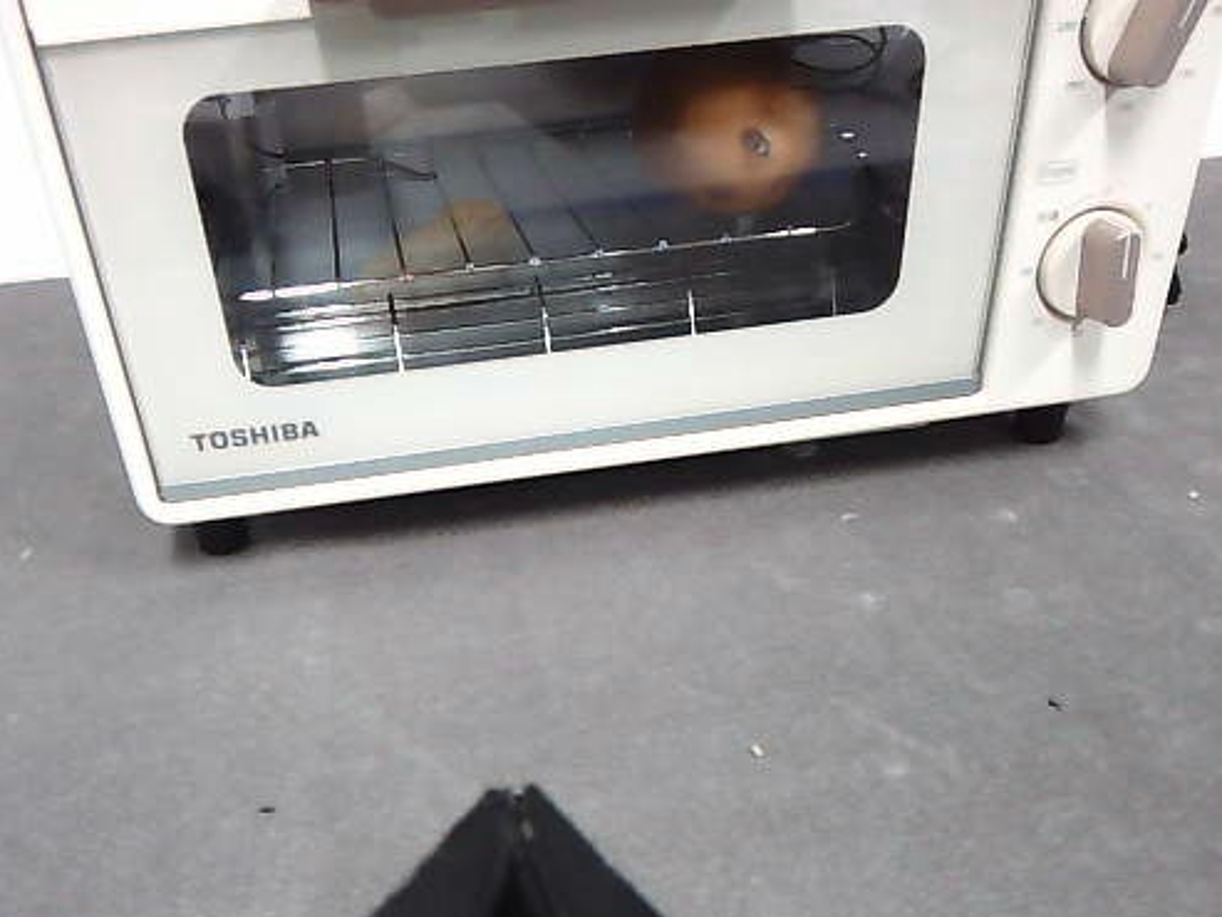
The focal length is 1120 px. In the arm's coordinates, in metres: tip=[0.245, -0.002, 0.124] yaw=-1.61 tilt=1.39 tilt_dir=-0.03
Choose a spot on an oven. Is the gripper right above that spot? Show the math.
Oven: pixel (397, 209)
Going straight down, the gripper lands: below the picture
Error right in the picture ~ -0.034 m
Error up in the picture ~ 0.267 m
Picture right, in the arm's axes = (cos(yaw), sin(yaw)) = (cos(-1.61), sin(-1.61)) = (-0.039, -0.999)
Picture up, in the arm's axes = (-sin(yaw), cos(yaw)) = (0.999, -0.039)
Move = error right * picture right + error up * picture up = -0.034 * (-0.039, -0.999) + 0.267 * (0.999, -0.039) = (0.268, 0.024) m
New position = tip + move = (0.245, -0.002) + (0.268, 0.024) = (0.513, 0.022) m
Length of the move = sqrt(0.268**2 + 0.024**2) = 0.269 m
Lined up (within 0.02 m)? 0.269 >= 0.02, so no
